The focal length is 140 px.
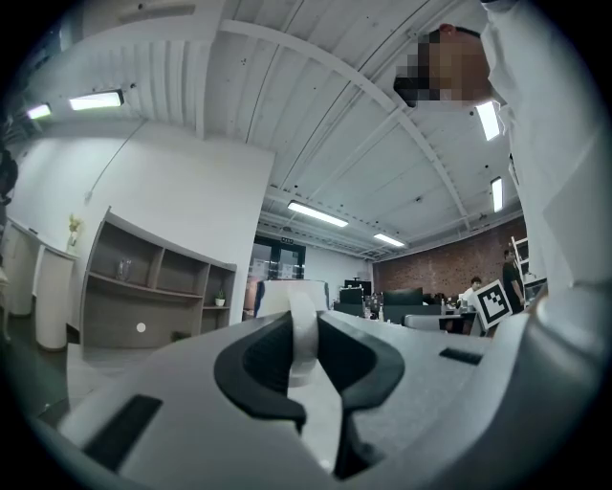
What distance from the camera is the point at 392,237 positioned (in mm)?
3277

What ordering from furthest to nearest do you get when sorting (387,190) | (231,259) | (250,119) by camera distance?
1. (387,190)
2. (250,119)
3. (231,259)

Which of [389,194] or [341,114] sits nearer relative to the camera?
[341,114]

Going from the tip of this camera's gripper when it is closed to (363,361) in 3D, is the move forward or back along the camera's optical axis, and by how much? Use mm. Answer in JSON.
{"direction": "back", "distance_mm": 55}

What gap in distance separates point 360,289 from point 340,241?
7.467 ft

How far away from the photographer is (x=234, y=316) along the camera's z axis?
1042mm

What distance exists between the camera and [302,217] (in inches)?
133.06

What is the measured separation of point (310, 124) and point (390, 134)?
3.190ft

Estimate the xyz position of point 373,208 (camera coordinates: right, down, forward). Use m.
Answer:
(1.428, -0.709, 2.790)

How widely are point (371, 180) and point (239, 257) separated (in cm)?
220.4

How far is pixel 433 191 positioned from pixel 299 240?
11.203 ft

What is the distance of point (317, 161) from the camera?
1.887 meters

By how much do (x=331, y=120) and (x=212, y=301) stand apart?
6.882 feet

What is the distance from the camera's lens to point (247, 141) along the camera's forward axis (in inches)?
62.46

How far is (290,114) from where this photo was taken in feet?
4.172

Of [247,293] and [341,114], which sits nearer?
[341,114]

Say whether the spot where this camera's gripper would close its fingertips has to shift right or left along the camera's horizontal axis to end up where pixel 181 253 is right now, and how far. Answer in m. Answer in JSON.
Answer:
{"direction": "left", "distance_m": 0.663}

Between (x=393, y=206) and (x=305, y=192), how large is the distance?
5.953 feet

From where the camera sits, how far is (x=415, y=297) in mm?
1572

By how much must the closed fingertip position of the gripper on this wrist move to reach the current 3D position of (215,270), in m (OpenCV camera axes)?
(-0.683, 0.161, 0.874)

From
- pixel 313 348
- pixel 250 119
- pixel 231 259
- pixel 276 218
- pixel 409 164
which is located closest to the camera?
pixel 313 348

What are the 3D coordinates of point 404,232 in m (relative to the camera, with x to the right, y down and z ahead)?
(2.798, -0.286, 3.593)

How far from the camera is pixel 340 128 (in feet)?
4.588

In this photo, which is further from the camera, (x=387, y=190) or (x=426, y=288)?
(x=426, y=288)

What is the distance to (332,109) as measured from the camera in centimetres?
119.8

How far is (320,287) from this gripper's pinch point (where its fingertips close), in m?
0.024

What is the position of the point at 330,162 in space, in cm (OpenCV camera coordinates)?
(36.6, -114.2, 188.6)
